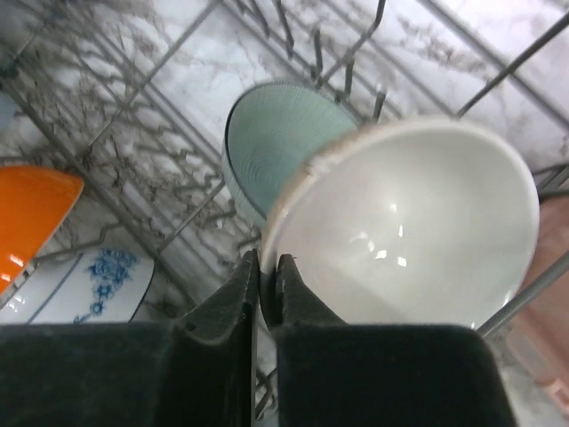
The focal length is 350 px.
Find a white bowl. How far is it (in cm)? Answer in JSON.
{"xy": [407, 222], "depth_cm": 16.1}
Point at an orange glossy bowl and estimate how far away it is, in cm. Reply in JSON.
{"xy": [38, 196], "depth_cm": 22.5}
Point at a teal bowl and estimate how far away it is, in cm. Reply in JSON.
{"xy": [281, 122], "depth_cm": 24.9}
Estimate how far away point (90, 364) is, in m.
0.03
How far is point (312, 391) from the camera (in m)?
0.03
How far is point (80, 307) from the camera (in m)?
0.20
